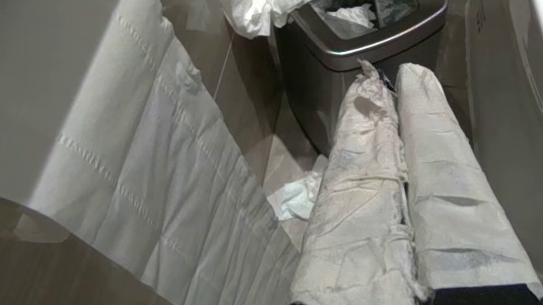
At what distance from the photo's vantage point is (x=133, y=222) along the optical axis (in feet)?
0.770

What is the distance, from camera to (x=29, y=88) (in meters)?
0.186

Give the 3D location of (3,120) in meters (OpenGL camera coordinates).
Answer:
(-0.087, 0.011, -0.181)

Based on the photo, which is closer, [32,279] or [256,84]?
[32,279]

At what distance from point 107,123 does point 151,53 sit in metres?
0.039

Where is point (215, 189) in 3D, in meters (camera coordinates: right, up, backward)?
(-0.032, -0.021, -0.317)

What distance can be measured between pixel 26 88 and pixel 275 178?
0.662m

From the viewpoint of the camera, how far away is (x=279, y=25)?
633mm

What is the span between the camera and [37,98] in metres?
0.186

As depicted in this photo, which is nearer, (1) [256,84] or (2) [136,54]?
(2) [136,54]

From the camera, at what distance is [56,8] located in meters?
0.196

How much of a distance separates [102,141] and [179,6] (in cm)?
29.5

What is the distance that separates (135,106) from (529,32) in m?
0.358

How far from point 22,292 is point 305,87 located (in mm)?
431

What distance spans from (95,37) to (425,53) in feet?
1.655

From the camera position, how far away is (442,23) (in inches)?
23.67

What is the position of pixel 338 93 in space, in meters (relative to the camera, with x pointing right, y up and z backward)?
(0.083, 0.075, -0.642)

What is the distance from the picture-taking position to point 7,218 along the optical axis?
0.190m

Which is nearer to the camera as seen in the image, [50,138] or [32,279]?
[50,138]

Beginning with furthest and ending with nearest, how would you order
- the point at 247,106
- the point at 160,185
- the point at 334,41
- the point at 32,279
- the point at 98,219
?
1. the point at 247,106
2. the point at 334,41
3. the point at 32,279
4. the point at 160,185
5. the point at 98,219

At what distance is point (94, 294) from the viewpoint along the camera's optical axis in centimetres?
40.2

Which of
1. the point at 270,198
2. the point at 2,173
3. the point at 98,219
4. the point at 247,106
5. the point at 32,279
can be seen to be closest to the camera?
the point at 2,173

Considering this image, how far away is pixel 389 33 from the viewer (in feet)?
1.901
